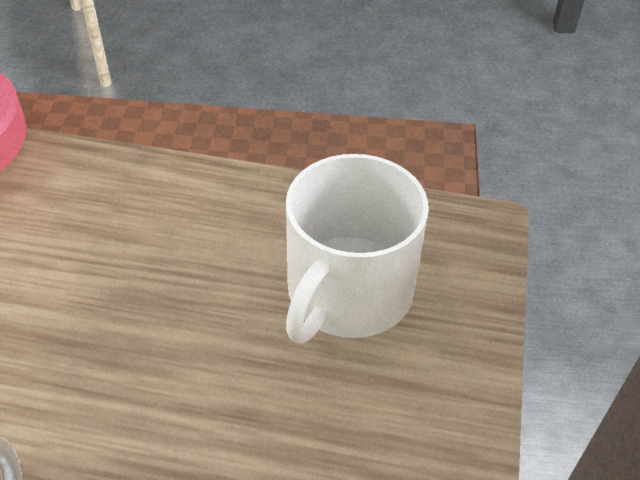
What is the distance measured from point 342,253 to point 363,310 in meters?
0.054

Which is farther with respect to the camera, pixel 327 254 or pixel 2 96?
pixel 2 96

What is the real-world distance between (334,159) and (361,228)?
0.070 meters

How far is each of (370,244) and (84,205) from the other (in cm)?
21.1

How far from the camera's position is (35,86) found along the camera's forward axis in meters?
2.088

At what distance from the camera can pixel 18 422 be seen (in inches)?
18.41

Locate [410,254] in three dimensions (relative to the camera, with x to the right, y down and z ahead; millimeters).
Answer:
(53, 9, 470)

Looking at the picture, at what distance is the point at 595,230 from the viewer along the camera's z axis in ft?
5.855

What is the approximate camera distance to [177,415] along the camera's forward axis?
47.2 cm

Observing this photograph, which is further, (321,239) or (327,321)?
(321,239)

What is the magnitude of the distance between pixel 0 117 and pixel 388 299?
0.325 m

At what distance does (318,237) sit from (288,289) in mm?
46

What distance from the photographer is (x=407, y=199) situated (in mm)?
506

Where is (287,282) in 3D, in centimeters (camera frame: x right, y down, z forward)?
(-2.2, 2.9, 54.0)

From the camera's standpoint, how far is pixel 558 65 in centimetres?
218.5

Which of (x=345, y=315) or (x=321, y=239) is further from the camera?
(x=321, y=239)

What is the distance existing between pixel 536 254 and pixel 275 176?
123.9 centimetres

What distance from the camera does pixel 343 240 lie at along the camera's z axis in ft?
1.837

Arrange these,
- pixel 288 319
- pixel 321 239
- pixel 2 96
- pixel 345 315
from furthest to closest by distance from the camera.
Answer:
pixel 2 96 → pixel 321 239 → pixel 345 315 → pixel 288 319

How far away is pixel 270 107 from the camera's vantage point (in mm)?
2048

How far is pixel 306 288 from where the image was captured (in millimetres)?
449

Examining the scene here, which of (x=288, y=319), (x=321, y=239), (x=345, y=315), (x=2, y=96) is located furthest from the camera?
(x=2, y=96)

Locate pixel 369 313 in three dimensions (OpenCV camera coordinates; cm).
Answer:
(3.1, 4.5, 49.2)
